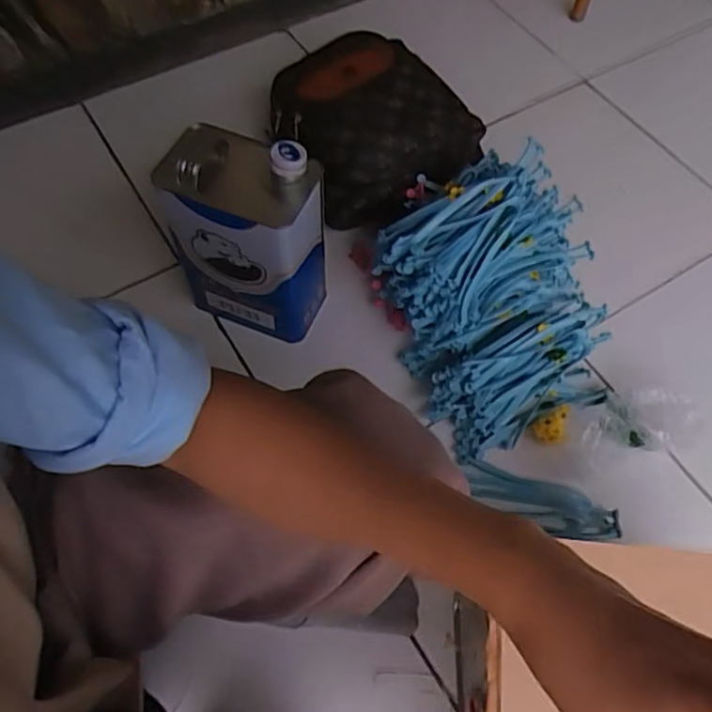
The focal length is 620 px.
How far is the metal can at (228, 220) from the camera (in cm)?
74.9
